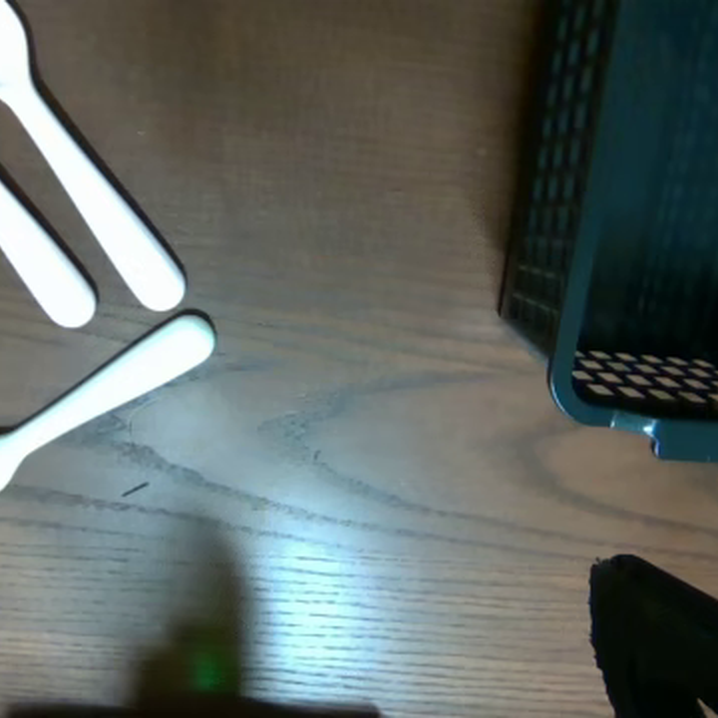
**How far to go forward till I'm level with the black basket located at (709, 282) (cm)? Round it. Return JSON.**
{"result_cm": 21}

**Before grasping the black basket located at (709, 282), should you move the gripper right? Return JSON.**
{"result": true}

